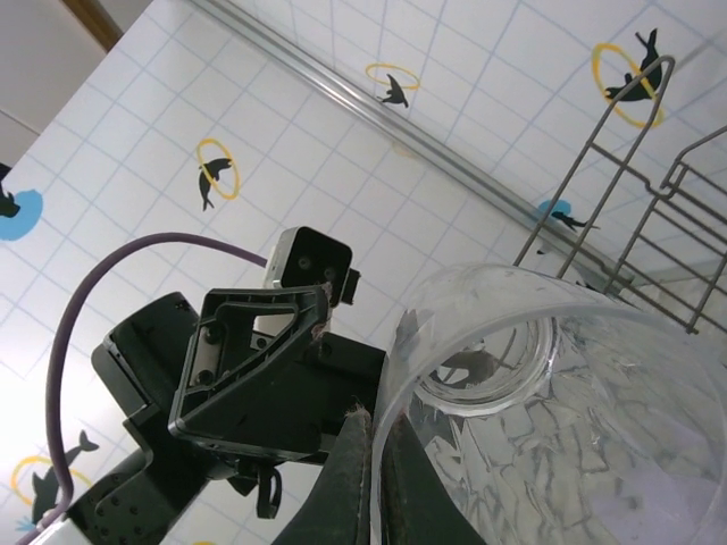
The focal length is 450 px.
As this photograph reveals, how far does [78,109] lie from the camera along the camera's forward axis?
75.5 cm

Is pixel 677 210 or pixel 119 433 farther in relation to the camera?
pixel 119 433

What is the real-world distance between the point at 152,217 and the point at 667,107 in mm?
728

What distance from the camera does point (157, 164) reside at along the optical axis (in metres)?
0.75

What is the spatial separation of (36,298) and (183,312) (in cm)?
60.9

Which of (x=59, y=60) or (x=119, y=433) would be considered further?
(x=59, y=60)

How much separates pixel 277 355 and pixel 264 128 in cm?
68.1

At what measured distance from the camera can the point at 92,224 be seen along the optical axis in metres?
0.74

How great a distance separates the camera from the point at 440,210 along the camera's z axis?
0.77m

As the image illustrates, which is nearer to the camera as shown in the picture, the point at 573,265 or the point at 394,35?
the point at 394,35

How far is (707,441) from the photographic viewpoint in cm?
11.2

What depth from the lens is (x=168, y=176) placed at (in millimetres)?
753

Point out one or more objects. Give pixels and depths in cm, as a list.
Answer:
- cup wall (534, 376): 15.1 cm

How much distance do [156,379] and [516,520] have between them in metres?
0.22

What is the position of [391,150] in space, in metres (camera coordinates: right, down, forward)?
(0.041, -0.214, 0.776)

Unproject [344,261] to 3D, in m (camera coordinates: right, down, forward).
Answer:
(-0.014, -0.007, 0.277)

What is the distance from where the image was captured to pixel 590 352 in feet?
0.45

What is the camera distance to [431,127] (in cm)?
72.8
